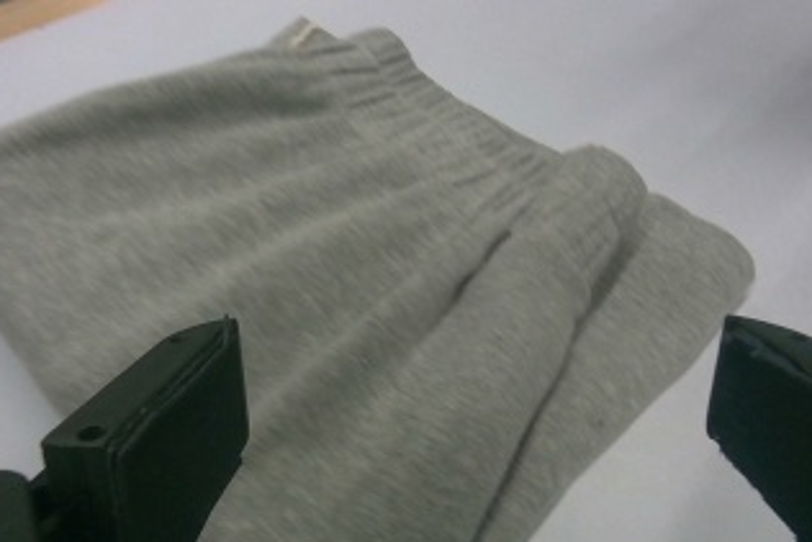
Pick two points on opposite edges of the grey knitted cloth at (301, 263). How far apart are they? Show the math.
Physical size ≈ 19.8 cm
Endpoints: (111, 90), (558, 496)
Size in pixels = √((558 − 111)² + (496 − 90)²) = 604 px
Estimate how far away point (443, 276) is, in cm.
16.9
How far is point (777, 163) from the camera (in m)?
0.252
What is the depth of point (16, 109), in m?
0.273
